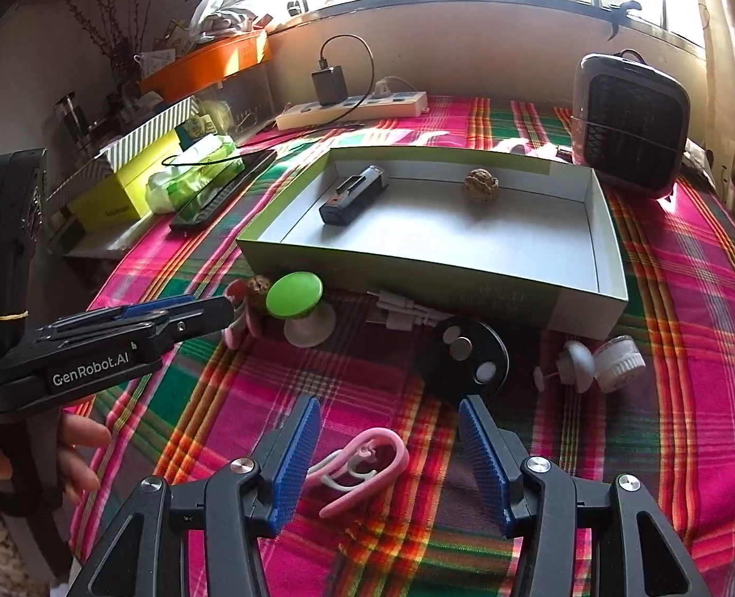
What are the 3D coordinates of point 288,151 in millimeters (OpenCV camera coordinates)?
(-112, -206, 411)

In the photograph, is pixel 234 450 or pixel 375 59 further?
pixel 375 59

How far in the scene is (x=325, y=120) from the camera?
1.532ft

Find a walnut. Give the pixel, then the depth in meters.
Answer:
[481, 185], 0.219 meters

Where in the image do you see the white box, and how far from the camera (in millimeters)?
(589, 263), 180 millimeters

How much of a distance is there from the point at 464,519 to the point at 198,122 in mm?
725

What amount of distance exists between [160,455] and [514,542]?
0.647 ft

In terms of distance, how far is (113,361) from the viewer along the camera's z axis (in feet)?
0.290

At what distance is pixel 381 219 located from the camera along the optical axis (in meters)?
0.247

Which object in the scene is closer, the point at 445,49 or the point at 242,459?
the point at 242,459

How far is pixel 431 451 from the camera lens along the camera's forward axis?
0.131 meters

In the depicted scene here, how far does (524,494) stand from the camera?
64 millimetres

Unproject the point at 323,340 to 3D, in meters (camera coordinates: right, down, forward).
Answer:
(-0.025, 0.024, 0.184)

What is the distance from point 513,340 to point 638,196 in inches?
9.14

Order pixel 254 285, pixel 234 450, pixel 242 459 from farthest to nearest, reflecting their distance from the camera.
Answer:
pixel 254 285, pixel 234 450, pixel 242 459

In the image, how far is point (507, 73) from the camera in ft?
1.424

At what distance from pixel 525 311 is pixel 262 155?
38.7 centimetres

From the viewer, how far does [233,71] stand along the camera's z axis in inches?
17.60

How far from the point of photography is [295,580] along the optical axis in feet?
0.325
